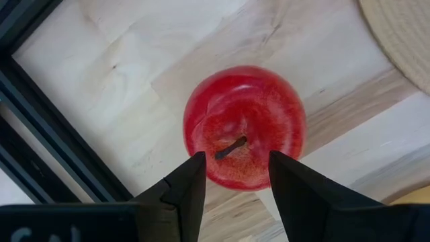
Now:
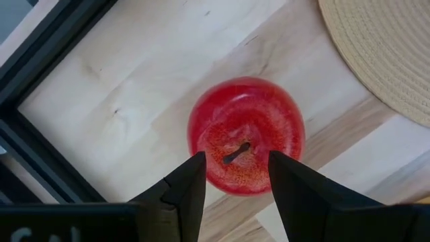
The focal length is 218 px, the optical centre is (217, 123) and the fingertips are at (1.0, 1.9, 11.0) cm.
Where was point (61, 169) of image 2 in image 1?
[56, 122]
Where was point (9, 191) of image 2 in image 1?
[7, 143]
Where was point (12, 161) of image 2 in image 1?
[6, 110]
